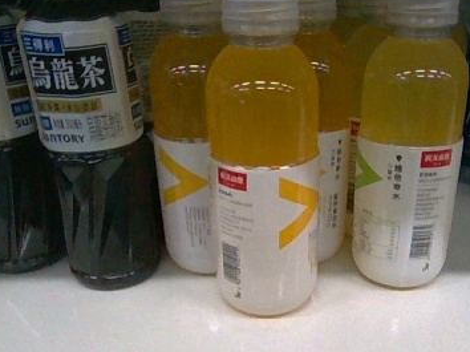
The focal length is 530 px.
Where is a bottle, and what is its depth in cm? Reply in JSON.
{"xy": [262, 80], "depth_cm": 26.7}
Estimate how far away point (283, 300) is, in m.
0.33
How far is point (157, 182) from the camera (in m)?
0.35
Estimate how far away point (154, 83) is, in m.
0.32
